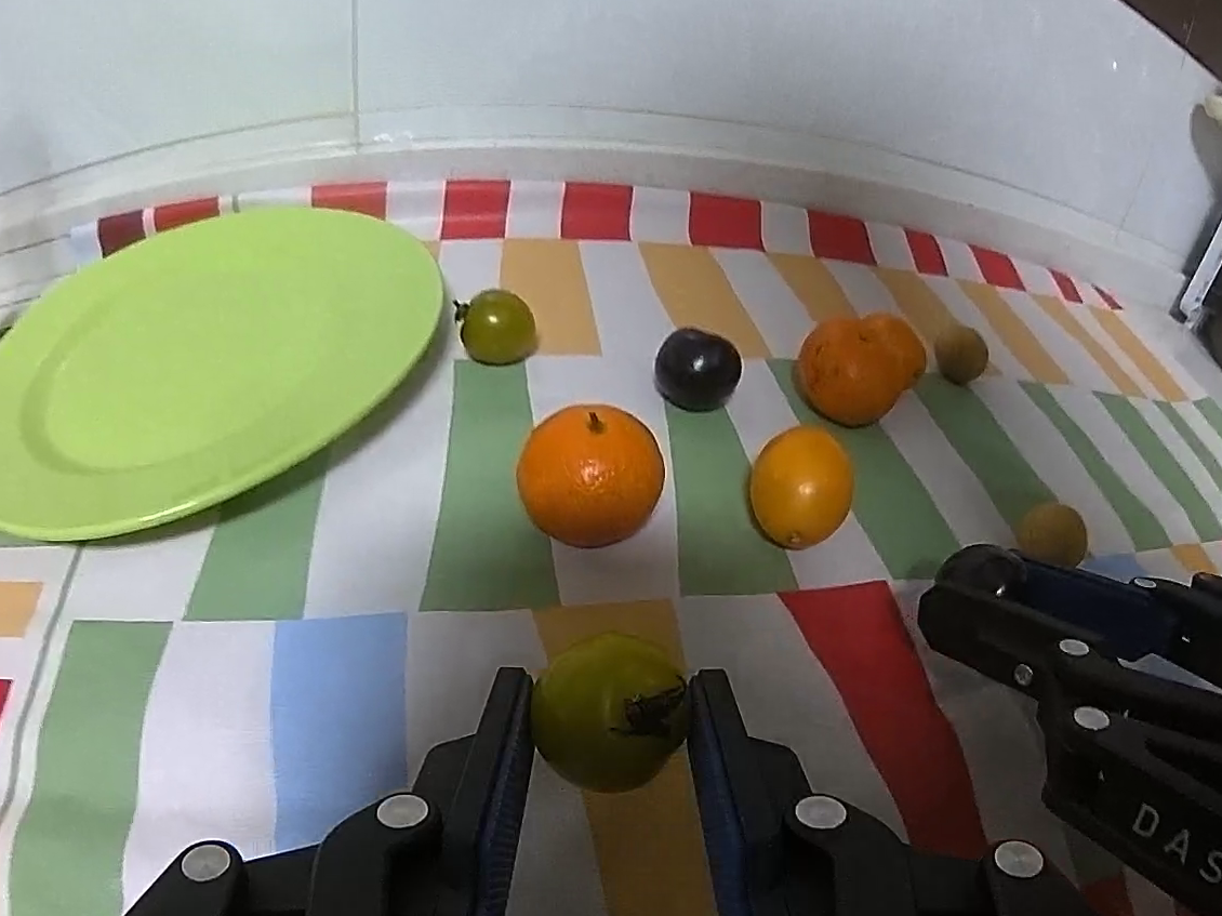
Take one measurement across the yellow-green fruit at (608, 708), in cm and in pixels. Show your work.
Real size ≈ 2.9 cm
Edges: (608, 633), (608, 793)
Size in pixels = 793 − 633 = 160 px
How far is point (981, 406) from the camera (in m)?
0.273
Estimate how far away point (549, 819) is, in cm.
13.6
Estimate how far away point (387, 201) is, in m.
0.310
